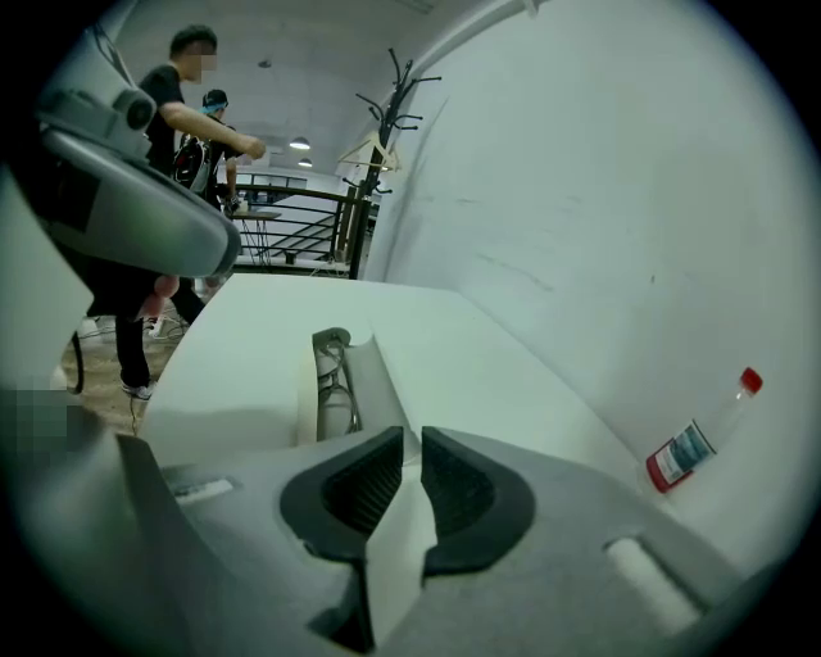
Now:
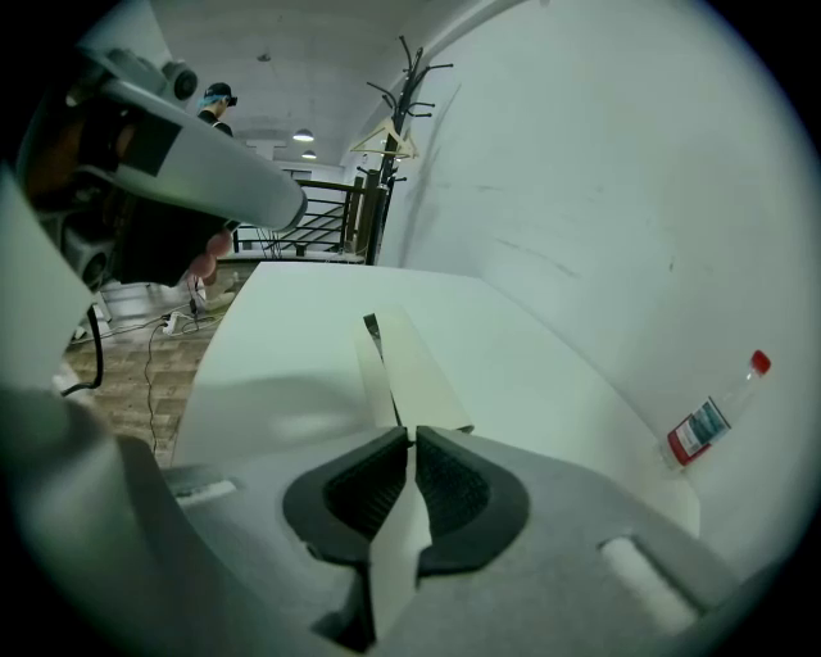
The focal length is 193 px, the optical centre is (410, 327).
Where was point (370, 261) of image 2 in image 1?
[353, 273]
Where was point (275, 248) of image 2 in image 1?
[264, 255]
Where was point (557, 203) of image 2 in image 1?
[535, 216]
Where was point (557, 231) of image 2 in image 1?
[535, 245]
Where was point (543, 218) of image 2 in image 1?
[521, 232]
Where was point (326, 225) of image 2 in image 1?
[317, 234]
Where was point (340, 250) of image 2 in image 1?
[330, 260]
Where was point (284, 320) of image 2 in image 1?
[241, 336]
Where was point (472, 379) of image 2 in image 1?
[424, 403]
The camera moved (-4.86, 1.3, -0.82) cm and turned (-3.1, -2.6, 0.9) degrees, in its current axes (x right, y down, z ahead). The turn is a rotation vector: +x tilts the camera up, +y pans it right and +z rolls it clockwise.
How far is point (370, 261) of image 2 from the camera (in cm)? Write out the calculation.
Same point in image 1: (353, 273)
Lens distortion: small
Corrected for the turn = (353, 273) rotated by (3.1, 2.6, -0.9) degrees = (361, 263)
Shift in x = 361 − 370 = -9 px, too small to triangulate
Depth ≈ 110.7 cm
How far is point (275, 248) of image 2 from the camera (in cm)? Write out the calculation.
Same point in image 1: (264, 255)
Lens distortion: too large to triangulate
Depth ≈ 241.1 cm
